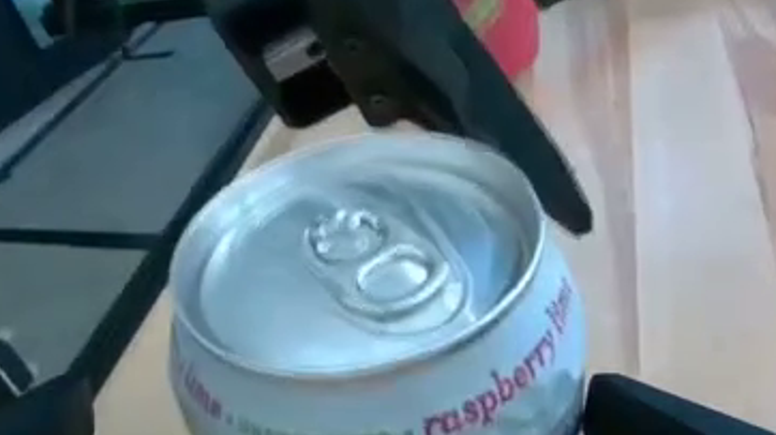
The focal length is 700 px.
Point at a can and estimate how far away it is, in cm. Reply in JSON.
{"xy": [369, 386], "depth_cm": 8.9}
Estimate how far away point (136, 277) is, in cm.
31.2
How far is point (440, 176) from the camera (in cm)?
11.3
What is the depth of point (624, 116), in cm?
31.9
